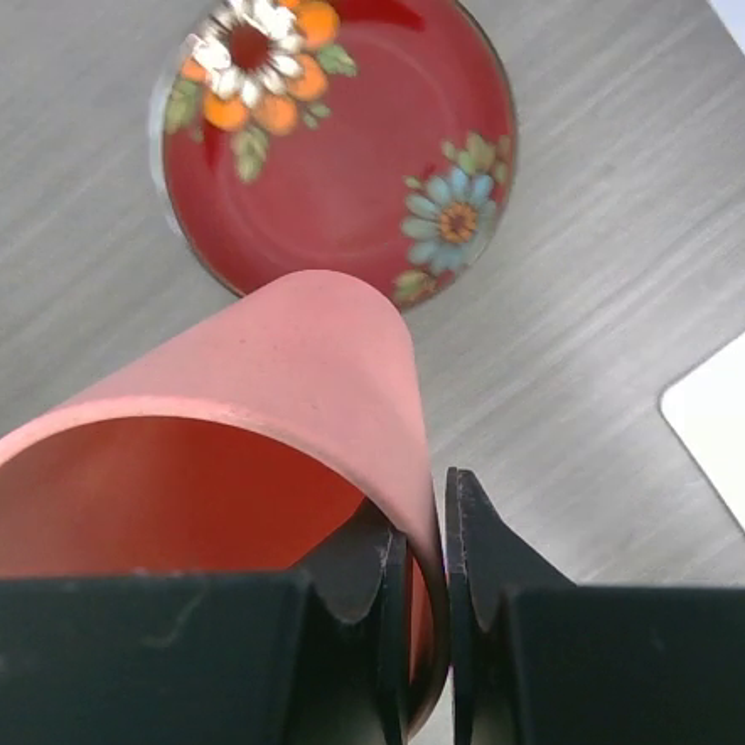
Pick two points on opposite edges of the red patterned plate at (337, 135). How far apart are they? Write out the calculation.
Physical span ~ 15.8 cm
Opposite edges: (159, 153), (514, 153)
Span in the image = 514 - 159 = 355 px
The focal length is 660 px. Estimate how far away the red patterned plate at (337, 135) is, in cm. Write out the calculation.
Depth = focal length * physical span / span in the image = 660 * 15.8 / 355 = 29.4 cm
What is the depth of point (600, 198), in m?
0.33
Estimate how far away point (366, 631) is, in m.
0.06
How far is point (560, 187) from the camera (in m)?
0.33
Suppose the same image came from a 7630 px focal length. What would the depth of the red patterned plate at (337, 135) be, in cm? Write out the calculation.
Depth = focal length * physical span / span in the image = 7630 * 15.8 / 355 = 339.6 cm
